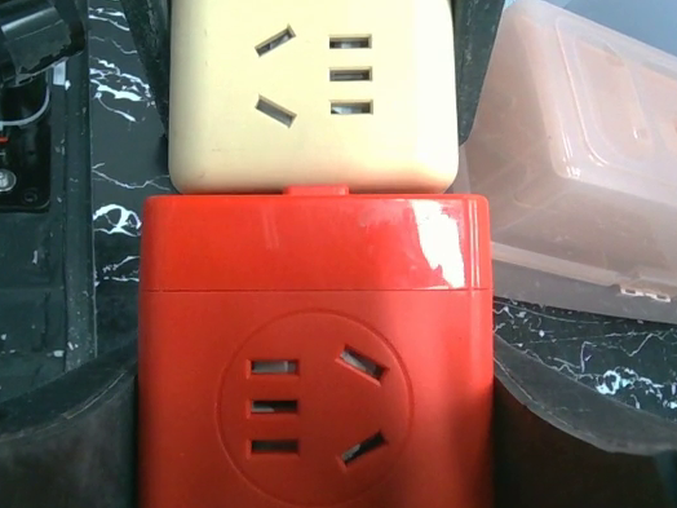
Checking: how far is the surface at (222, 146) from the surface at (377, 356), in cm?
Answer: Looks like 4.7 centimetres.
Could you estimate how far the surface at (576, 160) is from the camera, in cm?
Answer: The surface at (576, 160) sits about 40.4 centimetres away.
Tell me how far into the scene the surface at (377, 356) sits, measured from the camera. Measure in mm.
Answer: The depth is 91 millimetres.
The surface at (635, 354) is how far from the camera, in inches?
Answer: Looks like 25.9 inches.
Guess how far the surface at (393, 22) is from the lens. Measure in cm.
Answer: About 10.4 centimetres from the camera.
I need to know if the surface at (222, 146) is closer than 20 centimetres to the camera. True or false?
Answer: True.
